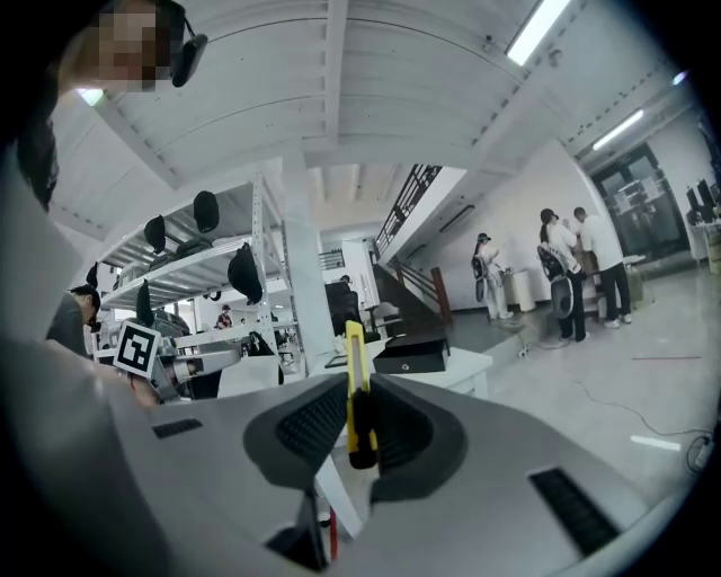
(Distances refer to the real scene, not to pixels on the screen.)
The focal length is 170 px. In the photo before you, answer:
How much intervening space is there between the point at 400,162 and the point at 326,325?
83.35 inches

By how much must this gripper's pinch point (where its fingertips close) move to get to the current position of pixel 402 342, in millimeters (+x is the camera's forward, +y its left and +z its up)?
(577, -172, -174)

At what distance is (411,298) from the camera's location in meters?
4.581

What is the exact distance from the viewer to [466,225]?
372.0 cm

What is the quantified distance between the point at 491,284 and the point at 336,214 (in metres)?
6.608

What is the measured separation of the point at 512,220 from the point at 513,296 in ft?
5.162

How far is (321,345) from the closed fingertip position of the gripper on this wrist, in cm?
112.1

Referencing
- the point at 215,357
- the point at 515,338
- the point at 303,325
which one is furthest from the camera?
the point at 515,338

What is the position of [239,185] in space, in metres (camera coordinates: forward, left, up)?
(0.768, 0.730, 0.607)

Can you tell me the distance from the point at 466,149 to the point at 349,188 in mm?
5926

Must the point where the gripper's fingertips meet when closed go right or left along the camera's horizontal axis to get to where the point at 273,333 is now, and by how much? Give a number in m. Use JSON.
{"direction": "left", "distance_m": 0.398}

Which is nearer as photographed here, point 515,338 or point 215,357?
point 215,357

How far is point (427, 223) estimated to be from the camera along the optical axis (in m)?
3.725

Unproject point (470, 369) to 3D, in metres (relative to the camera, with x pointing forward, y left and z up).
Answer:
(0.417, -0.312, -0.236)

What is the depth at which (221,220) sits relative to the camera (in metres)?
0.997

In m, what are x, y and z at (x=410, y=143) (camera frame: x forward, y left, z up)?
(1.670, -0.582, 1.792)

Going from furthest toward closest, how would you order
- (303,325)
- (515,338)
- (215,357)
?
(515,338) → (303,325) → (215,357)

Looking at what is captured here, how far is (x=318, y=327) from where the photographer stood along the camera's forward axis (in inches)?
45.28

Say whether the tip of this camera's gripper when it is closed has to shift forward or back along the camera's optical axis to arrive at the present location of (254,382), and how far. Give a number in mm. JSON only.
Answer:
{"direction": "forward", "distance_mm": 459}

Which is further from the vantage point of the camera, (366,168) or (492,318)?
(366,168)

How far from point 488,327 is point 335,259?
613.0 centimetres

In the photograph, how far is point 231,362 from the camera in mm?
224

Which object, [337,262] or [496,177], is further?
[337,262]

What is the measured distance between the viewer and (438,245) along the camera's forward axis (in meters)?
4.886

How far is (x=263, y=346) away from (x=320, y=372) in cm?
28.0

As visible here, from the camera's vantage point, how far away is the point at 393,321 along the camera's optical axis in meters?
2.778

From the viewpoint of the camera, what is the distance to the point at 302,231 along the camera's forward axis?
1.246m
